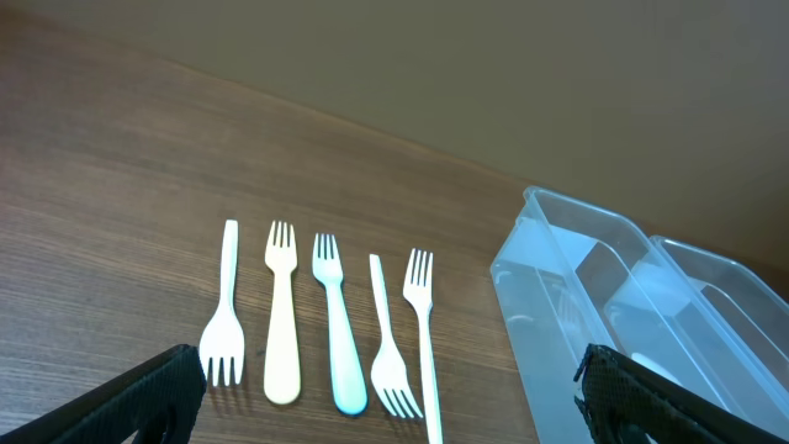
The alignment correction needed for the white utensil handle at <280, 370> in the gripper frame is 7 centimeters left and 12 centimeters down.
Along where the gripper points, the separation between its tips and the white utensil handle at <280, 370> is 12 centimeters.
Measured from the fingertips, the white plastic fork at <223, 333> is 20 centimeters away.
